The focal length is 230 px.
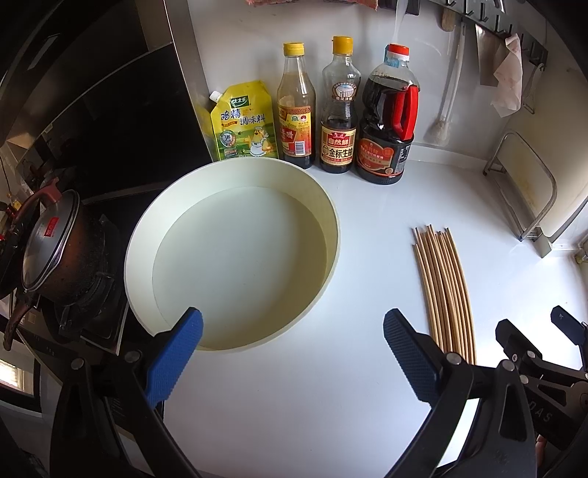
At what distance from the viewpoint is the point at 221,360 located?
0.819 ft

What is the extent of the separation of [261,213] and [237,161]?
0.312 ft

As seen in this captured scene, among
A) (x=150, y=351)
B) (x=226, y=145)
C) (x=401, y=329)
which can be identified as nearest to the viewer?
(x=150, y=351)

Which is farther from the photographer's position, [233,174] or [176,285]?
[233,174]

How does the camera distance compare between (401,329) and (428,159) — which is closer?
(401,329)

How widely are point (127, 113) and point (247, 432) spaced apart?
0.542m

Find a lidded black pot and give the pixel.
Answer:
[55, 246]

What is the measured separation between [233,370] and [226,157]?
0.395 meters

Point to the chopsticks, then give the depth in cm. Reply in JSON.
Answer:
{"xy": [443, 291], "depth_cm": 26.8}

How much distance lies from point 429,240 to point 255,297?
0.915 ft

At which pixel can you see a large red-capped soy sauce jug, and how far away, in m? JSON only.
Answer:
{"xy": [390, 121], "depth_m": 0.305}

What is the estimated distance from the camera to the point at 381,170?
366 mm

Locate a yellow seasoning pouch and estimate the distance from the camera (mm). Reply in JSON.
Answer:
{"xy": [244, 123], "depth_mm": 390}

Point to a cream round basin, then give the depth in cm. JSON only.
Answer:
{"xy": [235, 254], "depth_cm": 30.4}

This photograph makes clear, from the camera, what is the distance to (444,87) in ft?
0.941

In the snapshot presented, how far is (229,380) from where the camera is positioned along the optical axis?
0.773 feet

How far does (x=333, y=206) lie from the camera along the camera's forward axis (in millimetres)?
263

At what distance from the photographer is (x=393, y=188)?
39.0cm

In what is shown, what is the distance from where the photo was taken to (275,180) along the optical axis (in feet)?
1.145

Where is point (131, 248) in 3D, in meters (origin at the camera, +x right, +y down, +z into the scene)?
(-0.227, 0.003, 0.257)

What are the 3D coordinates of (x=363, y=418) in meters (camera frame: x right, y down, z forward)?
(0.083, 0.205, 0.200)

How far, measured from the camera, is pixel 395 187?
39.2 centimetres
